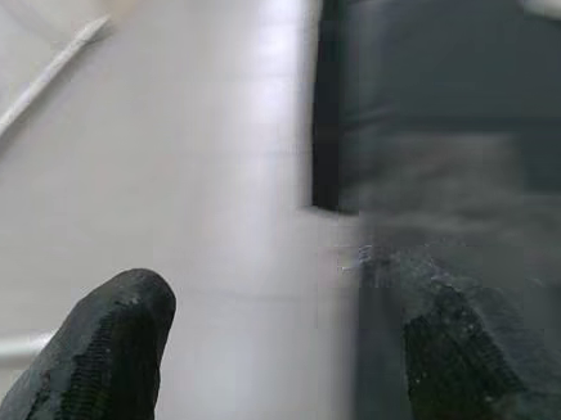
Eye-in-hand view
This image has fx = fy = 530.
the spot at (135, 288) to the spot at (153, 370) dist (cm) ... 1.4
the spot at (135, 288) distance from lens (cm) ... 8.8
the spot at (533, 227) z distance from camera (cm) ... 29.5
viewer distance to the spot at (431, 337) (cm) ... 7.8
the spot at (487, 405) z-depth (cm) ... 6.6
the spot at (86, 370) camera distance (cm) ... 6.5
